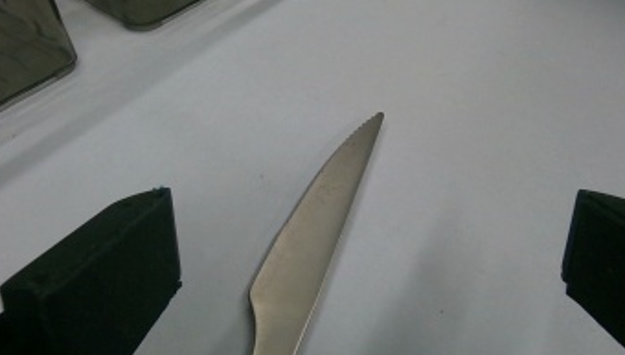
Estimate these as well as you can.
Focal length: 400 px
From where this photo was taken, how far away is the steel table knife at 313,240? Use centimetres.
approx. 13.7 centimetres
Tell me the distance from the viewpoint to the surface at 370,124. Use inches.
approx. 6.8 inches
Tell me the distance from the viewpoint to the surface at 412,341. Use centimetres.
approx. 12.1 centimetres
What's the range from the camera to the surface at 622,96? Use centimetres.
approx. 21.5 centimetres
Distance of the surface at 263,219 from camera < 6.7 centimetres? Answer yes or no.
no
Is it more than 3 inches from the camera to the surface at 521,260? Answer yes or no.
yes
